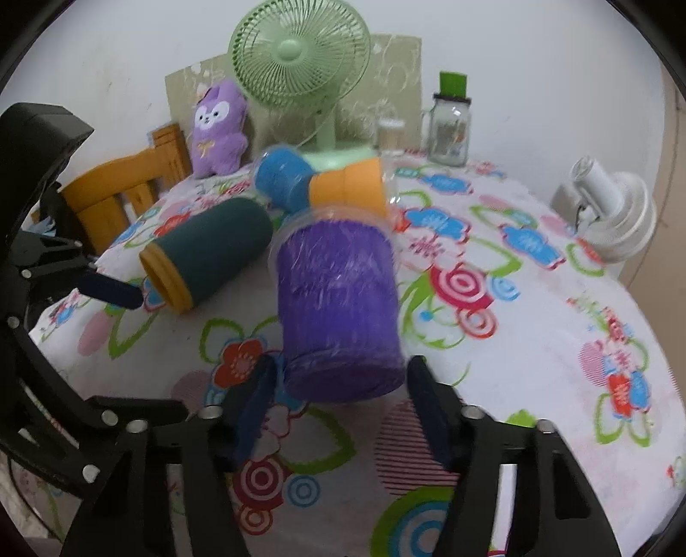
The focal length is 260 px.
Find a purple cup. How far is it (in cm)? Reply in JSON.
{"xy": [332, 265], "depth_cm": 11.4}
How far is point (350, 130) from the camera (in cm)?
51.8
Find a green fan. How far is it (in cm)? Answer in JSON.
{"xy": [279, 72], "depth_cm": 27.4}
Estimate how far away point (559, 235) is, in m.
0.249
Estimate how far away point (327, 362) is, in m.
0.094
